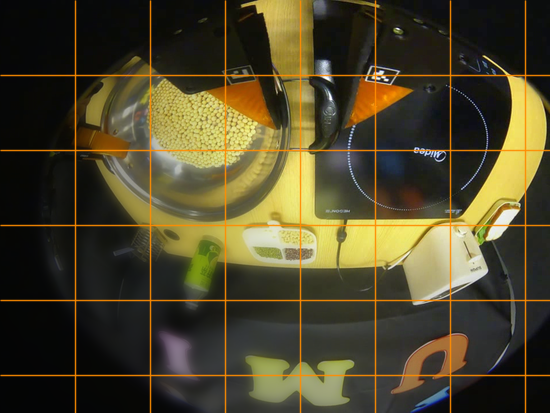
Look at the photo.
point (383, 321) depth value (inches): 14.8
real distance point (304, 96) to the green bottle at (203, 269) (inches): 15.9
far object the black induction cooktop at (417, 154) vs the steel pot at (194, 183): steel pot
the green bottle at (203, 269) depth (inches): 14.4
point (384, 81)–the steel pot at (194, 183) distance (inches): 10.4
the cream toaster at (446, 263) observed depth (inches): 8.2
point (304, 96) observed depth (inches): 6.5
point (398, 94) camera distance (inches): 2.7
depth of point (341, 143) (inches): 6.3
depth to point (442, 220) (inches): 10.2
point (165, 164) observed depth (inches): 9.8
